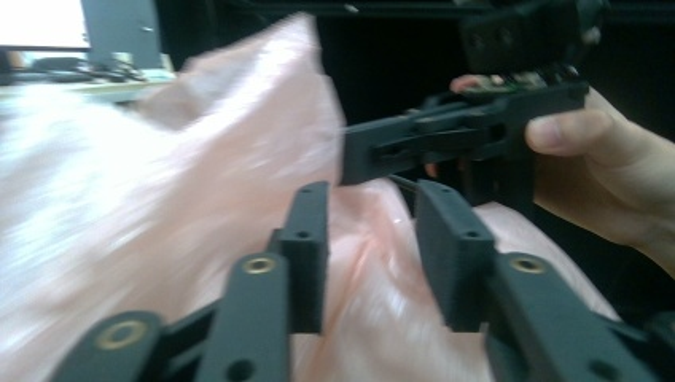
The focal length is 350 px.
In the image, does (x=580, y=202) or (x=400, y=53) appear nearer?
(x=580, y=202)

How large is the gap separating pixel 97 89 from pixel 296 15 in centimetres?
84.3

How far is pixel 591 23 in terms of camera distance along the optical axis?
0.557 ft

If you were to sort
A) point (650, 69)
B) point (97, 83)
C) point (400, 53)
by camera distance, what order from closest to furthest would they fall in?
point (650, 69) < point (400, 53) < point (97, 83)

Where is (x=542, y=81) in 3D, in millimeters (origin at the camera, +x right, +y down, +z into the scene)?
(104, -55, 174)

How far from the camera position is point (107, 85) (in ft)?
4.62

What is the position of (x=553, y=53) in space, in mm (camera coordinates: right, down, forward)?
(110, -70, 174)

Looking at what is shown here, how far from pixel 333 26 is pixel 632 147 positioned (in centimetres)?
118.7

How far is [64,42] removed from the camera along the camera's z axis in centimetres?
148.4

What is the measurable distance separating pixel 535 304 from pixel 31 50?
77.76 inches

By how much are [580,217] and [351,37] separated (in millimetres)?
1130

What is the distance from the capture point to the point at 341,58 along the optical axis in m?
1.25

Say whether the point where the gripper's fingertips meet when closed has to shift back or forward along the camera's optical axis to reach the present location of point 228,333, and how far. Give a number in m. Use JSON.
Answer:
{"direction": "back", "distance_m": 0.060}

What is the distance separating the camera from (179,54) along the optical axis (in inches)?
52.22

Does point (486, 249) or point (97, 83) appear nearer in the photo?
point (486, 249)

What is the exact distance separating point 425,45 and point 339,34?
1.040 ft

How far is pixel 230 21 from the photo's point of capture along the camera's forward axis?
53.44 inches

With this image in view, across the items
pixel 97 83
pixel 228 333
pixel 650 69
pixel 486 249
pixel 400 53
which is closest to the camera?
pixel 228 333

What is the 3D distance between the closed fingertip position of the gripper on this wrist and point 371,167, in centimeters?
4.8

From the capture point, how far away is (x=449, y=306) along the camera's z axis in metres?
0.08

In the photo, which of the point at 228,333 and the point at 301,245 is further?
the point at 301,245

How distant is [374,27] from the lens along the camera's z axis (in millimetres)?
1129

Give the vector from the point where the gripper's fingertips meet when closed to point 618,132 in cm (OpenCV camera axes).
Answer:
(12.7, -3.5, 5.4)

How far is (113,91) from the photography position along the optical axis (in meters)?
1.38

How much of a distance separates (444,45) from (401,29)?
5.81 inches

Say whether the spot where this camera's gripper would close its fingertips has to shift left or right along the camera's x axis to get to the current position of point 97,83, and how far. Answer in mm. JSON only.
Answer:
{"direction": "left", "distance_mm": 992}

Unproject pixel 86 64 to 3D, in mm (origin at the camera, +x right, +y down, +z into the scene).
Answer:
(-1210, -609, 1653)
